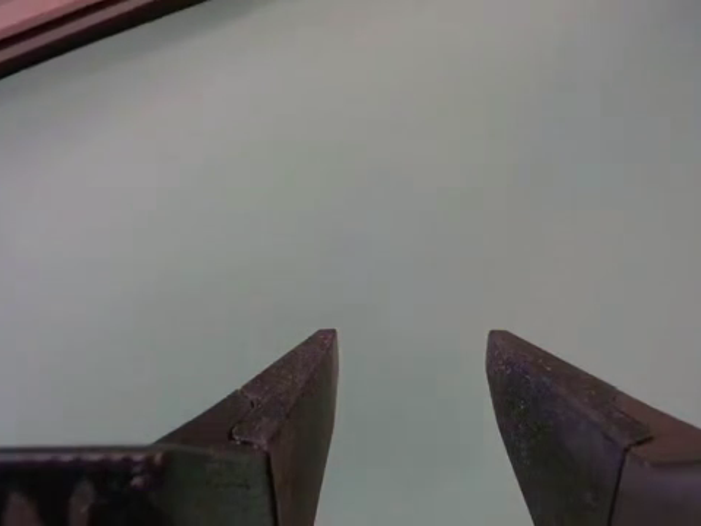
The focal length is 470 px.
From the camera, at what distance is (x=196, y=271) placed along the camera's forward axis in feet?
0.80

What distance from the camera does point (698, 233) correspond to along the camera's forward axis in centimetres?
26.0

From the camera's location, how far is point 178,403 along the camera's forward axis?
225 mm

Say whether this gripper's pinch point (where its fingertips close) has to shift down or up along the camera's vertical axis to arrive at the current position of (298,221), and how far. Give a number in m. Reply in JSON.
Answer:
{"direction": "up", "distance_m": 0.042}

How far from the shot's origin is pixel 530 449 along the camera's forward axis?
0.268 feet

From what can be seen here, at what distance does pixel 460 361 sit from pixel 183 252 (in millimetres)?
152

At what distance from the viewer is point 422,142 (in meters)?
0.27

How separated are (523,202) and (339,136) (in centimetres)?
11.0

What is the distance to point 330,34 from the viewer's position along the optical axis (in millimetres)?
289

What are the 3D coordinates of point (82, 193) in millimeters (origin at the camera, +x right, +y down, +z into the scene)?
(-141, -36, 254)

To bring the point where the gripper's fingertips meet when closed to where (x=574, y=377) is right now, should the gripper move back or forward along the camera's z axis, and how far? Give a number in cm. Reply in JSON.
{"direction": "back", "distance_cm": 3.2}

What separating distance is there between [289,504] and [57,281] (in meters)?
0.22

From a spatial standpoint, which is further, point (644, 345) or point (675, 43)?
point (675, 43)

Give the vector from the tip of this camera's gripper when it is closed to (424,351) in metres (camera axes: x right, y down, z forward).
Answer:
(0.022, 0.024, 0.127)

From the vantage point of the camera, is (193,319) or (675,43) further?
(675,43)

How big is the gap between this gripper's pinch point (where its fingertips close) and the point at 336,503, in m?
0.14

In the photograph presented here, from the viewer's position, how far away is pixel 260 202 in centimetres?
25.6

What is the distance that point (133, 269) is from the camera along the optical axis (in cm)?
24.3

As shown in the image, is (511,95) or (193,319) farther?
(511,95)

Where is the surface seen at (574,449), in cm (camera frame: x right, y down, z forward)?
(3.3, 2.7, 6.7)

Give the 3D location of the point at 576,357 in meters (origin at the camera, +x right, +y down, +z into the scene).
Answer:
(0.116, 0.049, 0.238)

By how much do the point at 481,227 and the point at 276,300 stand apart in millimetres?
116

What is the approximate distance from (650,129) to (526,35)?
0.10 meters

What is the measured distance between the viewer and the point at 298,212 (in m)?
0.26

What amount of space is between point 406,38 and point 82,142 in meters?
0.20
